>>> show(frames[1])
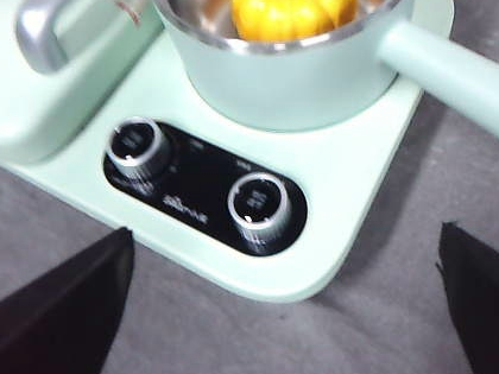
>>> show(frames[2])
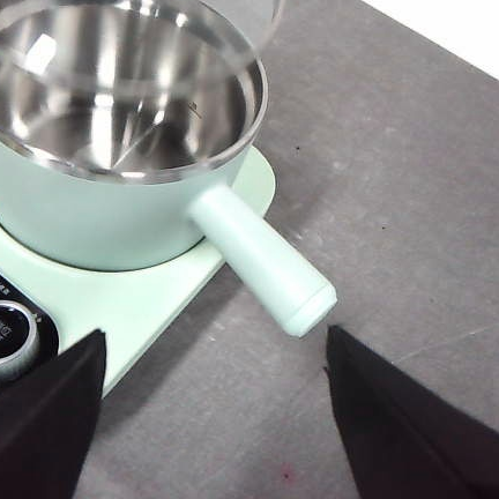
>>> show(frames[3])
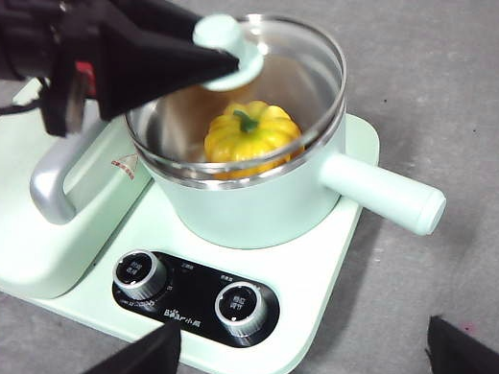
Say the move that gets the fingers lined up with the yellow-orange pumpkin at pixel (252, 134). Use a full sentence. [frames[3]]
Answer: Depth aside, aligning with the yellow-orange pumpkin at pixel (252, 134) needs a move of 4.0 cm left and 1.8 cm up.
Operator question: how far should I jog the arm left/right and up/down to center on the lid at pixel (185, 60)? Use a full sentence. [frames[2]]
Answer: The gripper is lined up with the lid at pixel (185, 60) once it moves 1.9 cm left and 4.9 cm up.
